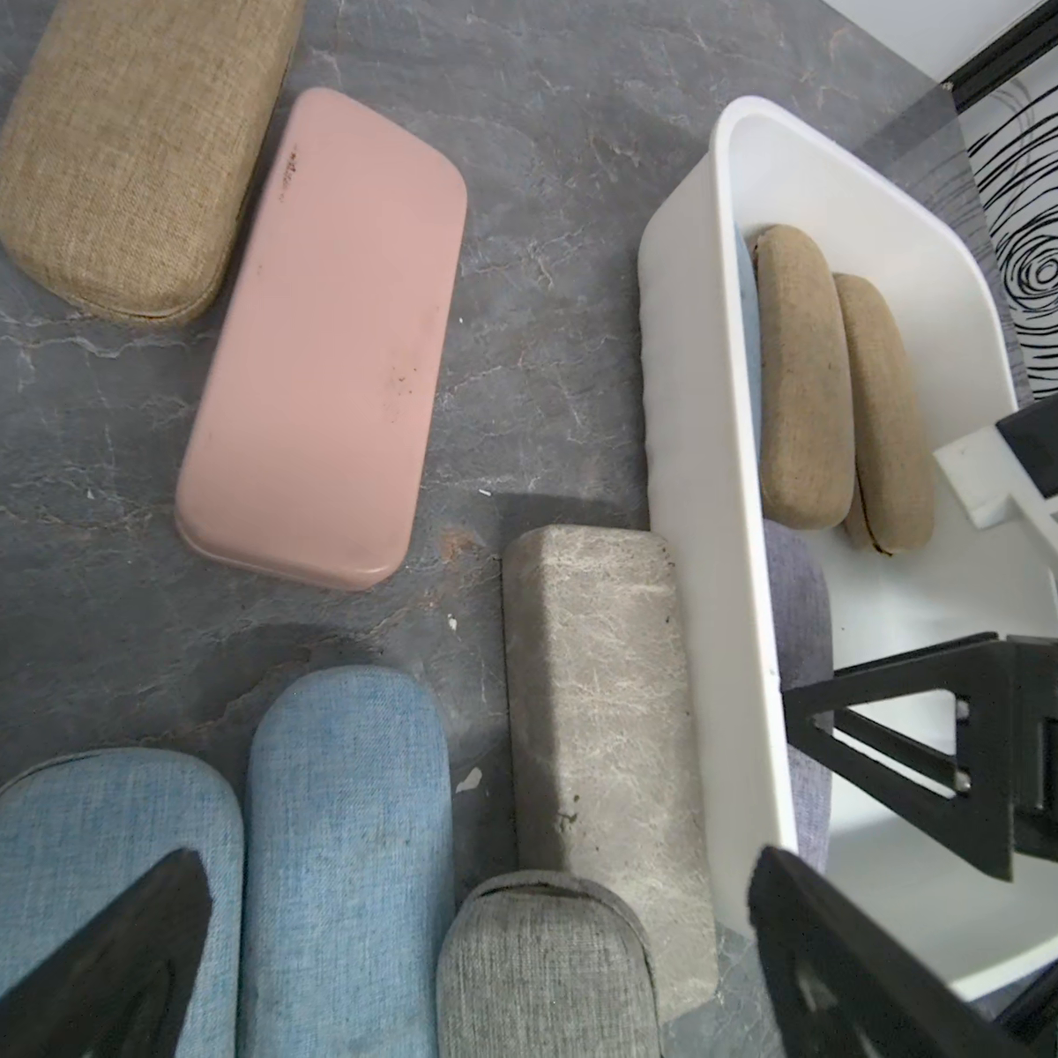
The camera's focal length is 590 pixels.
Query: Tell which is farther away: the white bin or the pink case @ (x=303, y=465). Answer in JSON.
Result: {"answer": "white bin"}
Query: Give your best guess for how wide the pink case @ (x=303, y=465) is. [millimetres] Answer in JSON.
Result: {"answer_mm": 68}
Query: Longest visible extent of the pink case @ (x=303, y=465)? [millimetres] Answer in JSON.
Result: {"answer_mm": 162}
